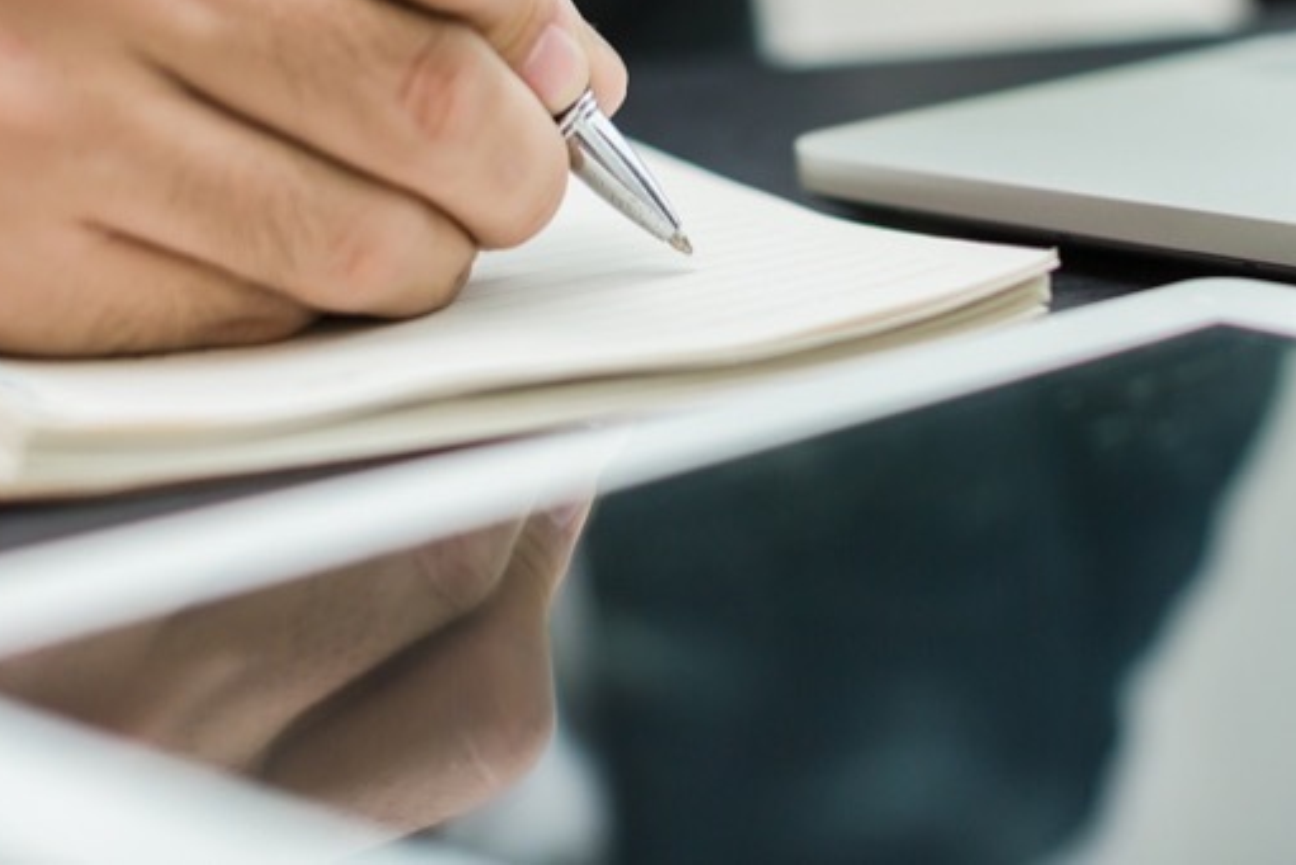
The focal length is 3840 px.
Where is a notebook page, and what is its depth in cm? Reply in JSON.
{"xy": [556, 315], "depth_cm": 47.7}
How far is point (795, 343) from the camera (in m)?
0.46
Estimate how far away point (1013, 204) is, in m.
0.55
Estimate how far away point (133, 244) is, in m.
0.46
